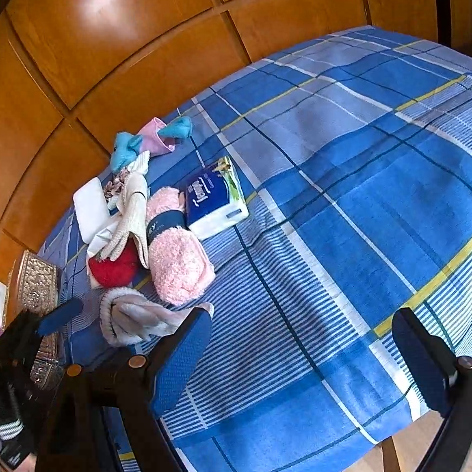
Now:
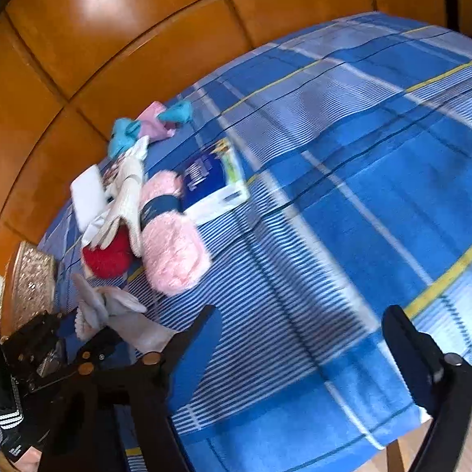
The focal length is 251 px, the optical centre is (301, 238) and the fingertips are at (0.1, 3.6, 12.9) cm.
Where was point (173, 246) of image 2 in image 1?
[181, 259]
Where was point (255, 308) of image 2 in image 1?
[257, 316]
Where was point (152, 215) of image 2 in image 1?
[159, 229]
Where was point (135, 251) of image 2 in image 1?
[143, 264]
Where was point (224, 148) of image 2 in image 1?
[226, 167]
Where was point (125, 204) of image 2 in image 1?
[134, 220]
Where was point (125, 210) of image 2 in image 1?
[134, 226]
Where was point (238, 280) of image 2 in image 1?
[240, 290]
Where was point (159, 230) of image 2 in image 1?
[166, 244]
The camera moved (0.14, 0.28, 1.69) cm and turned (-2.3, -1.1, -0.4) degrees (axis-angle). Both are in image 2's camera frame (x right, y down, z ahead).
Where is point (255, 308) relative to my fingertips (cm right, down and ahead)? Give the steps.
Match in image 1: (257, 316)
Lens distortion: small
With the camera's turn undone = (257, 316) rotated by (2.3, 1.1, 0.4) degrees = (262, 305)
Disparity in x = 262 - 255 = 7 px, too small to triangulate
Depth: about 15.0 cm
Right of the camera: about -2.8 cm
Down from the camera: about 4.4 cm
From the fingertips = (right, down, depth) - fingertips = (-2.8, 4.4, 15.0) - (0.1, 3.6, 12.9) = (-2.9, 0.8, 2.1) cm
Between the fingers? no
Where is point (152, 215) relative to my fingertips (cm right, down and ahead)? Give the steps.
Match in image 1: (159, 229)
Lens distortion: too large to triangulate
Depth: about 17.4 cm
Right of the camera: about -11.8 cm
Down from the camera: about -1.9 cm
From the fingertips = (right, down, depth) - fingertips = (-11.8, -1.9, 17.4) - (0.1, 3.6, 12.9) = (-11.9, -5.5, 4.5) cm
Between the fingers? no
